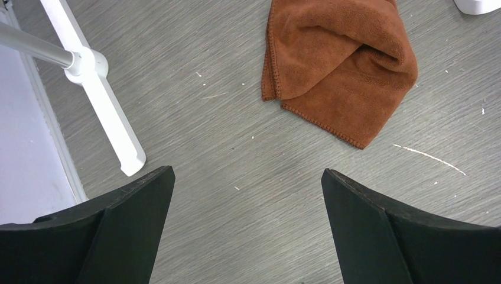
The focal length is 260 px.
After a 10 in push forward along its pointing axis, is the end effector still shy of the rust-brown cloth at (340, 72)? Answer yes or no.

no

Which way is the rust-brown cloth at (340, 72) from the fingertips, left or right, and how far in inches? Count right as positive.

+4.1

